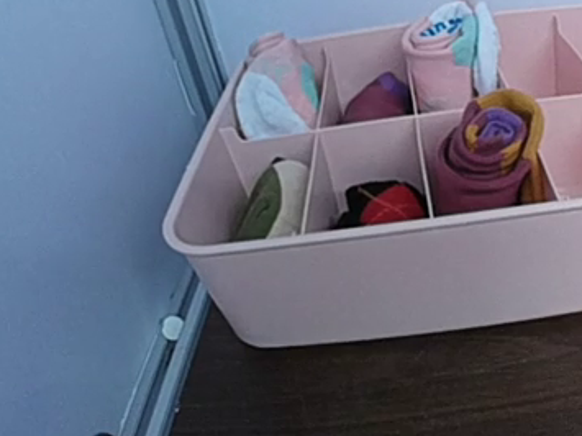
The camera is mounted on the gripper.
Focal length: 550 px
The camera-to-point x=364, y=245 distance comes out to 23 centimetres.
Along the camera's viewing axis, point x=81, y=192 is 32 centimetres out.
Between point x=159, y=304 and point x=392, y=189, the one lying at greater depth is point x=159, y=304.
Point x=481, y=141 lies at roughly 24 centimetres from the camera.
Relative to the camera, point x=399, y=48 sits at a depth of 40 centimetres.
